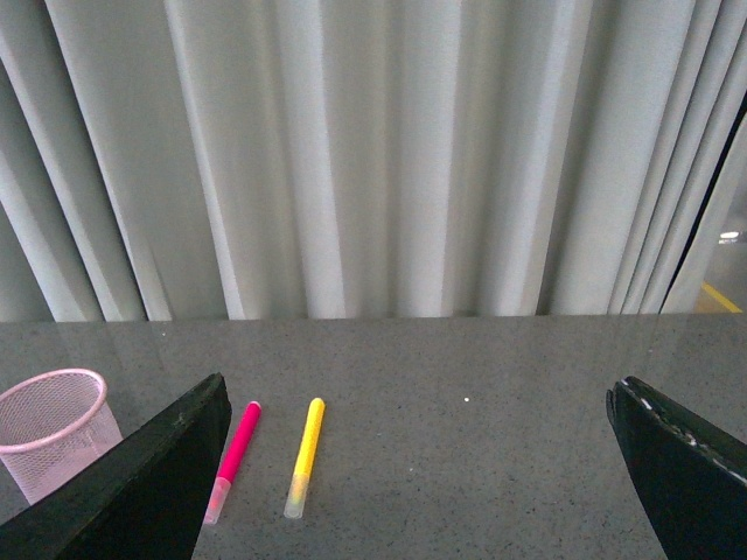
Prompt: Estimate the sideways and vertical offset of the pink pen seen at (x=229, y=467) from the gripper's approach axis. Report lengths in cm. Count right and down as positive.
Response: (-14.1, 28.5)

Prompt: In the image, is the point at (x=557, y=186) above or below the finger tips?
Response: above

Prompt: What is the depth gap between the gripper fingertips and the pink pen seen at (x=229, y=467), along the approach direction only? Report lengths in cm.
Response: 20.6

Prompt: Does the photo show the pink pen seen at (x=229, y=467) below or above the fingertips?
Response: below

